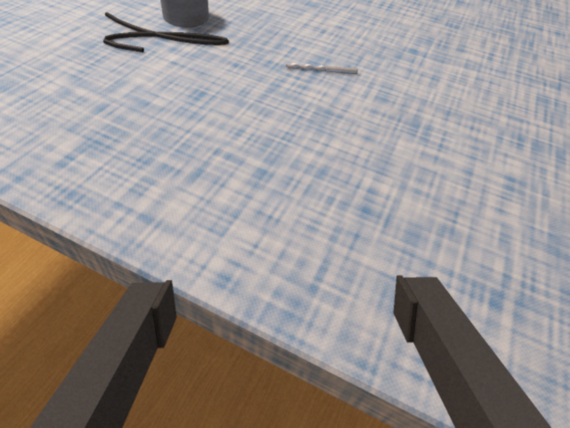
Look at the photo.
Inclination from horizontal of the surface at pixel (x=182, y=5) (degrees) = 90 deg
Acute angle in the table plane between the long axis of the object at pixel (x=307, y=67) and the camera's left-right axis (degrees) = 1 deg
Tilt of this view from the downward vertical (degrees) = 40 deg
